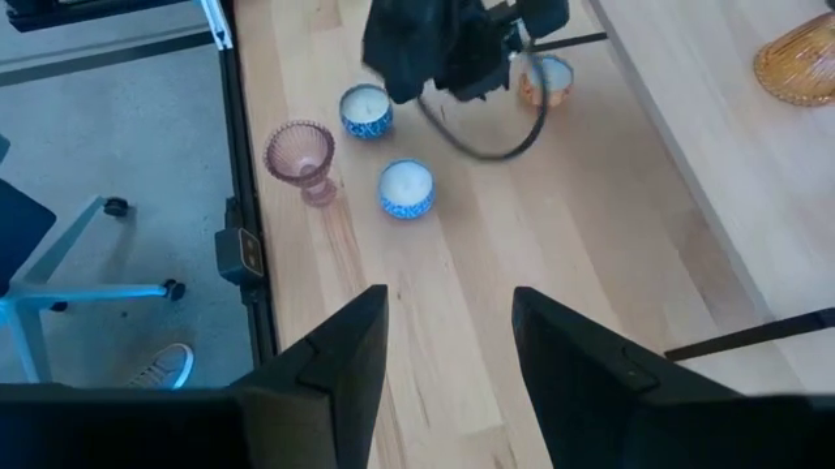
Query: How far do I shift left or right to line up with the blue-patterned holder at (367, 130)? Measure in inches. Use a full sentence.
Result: For the fingers to line up with the blue-patterned holder at (367, 130), the hand should shift 2.6 inches to the left.
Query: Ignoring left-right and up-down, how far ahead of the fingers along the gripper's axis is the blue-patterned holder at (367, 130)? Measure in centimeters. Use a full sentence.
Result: Depth-wise, along the approach, the blue-patterned holder at (367, 130) lies in front of the fingers by 40.0 centimeters.
